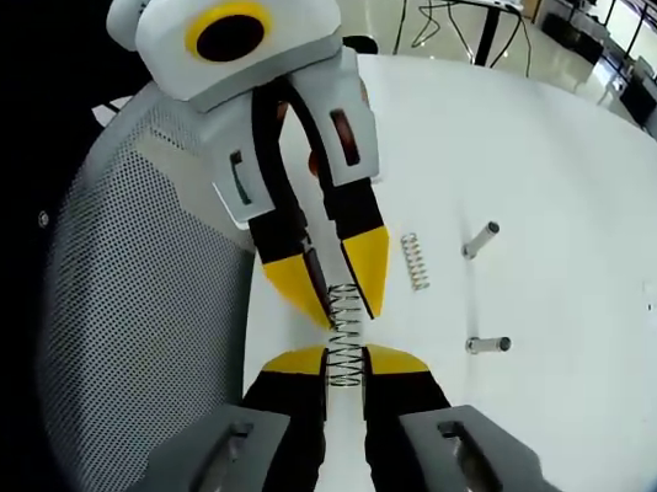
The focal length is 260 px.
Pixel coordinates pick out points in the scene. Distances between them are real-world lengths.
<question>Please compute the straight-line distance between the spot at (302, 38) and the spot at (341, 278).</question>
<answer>19.8 centimeters.</answer>
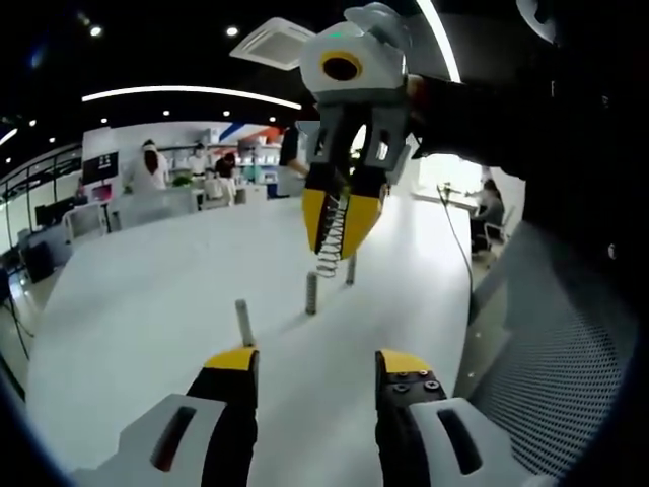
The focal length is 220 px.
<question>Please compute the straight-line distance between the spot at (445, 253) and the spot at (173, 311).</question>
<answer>63.1 centimeters.</answer>
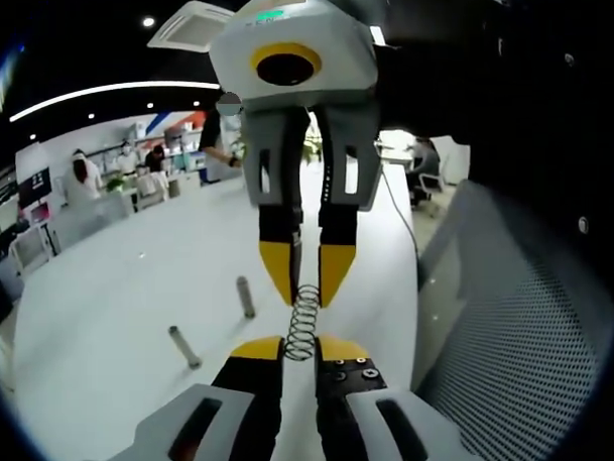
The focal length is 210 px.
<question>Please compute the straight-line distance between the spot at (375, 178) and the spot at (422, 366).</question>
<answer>21.0 centimeters.</answer>
